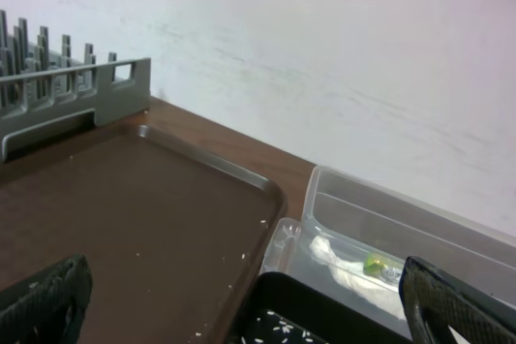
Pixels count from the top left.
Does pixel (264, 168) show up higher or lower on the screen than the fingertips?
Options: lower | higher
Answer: higher
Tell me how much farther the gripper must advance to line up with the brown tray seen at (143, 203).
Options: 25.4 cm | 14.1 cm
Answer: 25.4 cm
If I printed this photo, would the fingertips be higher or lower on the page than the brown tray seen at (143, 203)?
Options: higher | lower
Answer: lower
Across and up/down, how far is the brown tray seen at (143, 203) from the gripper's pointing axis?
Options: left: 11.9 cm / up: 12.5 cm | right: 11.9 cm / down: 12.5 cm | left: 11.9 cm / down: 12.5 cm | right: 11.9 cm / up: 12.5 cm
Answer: left: 11.9 cm / down: 12.5 cm
